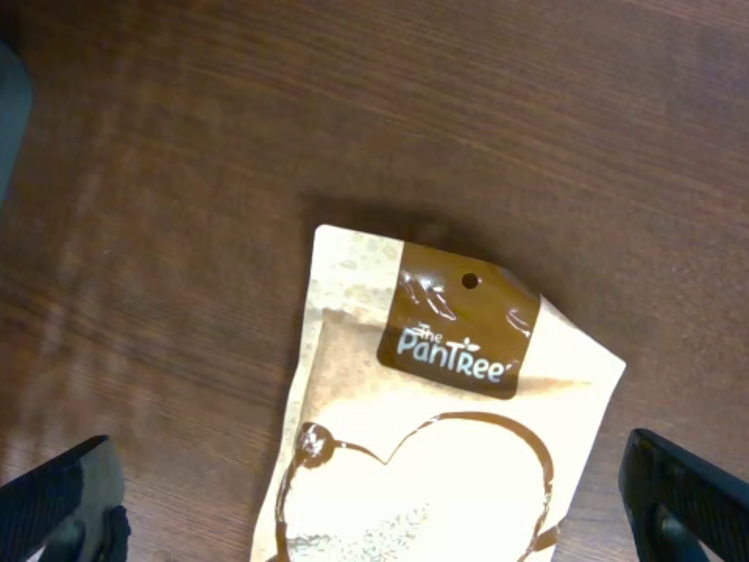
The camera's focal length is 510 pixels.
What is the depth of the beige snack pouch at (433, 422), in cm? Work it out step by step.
Physical size: about 15.0 cm
Edges: (291, 393), (587, 454)
Size in the image = sqrt((587 - 291)^2 + (454 - 393)^2) = 302 px
Depth = focal length * physical size / size in the image = 510 * 15.0 / 302 = 25.3 cm
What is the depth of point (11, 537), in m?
0.067
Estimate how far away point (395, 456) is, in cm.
25.4
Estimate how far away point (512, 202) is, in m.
0.274
